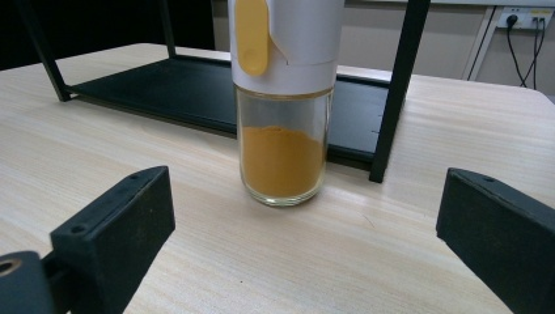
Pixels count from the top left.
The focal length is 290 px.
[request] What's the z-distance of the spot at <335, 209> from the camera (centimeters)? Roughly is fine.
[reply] I'd say 22cm.
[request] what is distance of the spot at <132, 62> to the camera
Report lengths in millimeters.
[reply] That's 599mm.
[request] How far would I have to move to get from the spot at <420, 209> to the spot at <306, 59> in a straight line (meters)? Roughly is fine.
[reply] My estimate is 0.15m.
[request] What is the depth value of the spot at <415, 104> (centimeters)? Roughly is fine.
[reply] Maybe 42cm.
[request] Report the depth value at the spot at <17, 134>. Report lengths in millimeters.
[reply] That's 320mm.
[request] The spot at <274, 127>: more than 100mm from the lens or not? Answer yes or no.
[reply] Yes.
